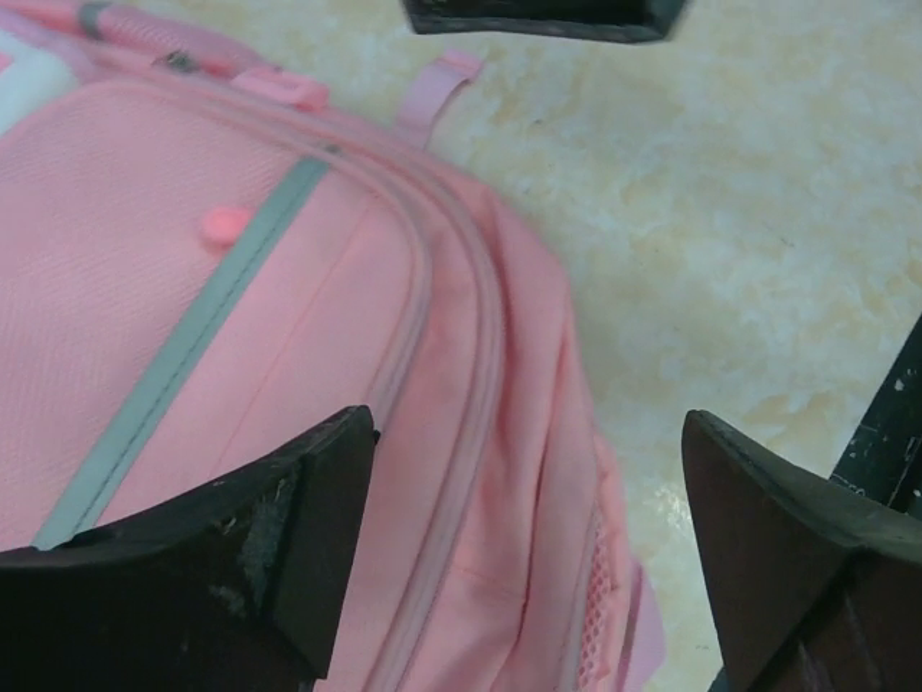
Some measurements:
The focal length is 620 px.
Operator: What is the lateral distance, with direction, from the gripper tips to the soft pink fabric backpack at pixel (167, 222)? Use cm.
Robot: Left 10.9 cm.
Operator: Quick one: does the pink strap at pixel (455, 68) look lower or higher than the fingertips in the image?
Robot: Higher.
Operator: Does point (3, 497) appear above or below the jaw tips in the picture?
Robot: Below.
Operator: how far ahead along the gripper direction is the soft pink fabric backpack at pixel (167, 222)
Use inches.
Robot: 2.7 in.
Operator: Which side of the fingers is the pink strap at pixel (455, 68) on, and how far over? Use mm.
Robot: Left 43 mm.
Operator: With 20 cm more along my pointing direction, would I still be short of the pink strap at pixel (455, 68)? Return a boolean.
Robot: True
